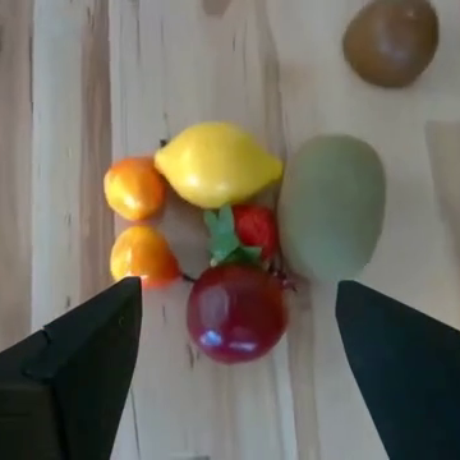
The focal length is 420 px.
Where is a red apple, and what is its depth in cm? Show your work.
Location: (235, 313)
Edges: (187, 314), (285, 314)
Size in the image = 285 − 187 = 98 px
Actual size ≈ 4.4 cm
Depth = focal length × actual size / size in the image = 420 × 4.4 / 98 = 18.9 cm
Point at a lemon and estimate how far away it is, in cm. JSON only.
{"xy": [219, 162], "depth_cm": 19.3}
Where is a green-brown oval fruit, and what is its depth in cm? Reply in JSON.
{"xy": [331, 208], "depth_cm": 18.3}
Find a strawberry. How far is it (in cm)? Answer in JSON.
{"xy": [256, 230], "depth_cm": 19.6}
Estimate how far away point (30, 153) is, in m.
0.226
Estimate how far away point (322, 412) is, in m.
0.209
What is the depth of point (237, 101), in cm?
23.7
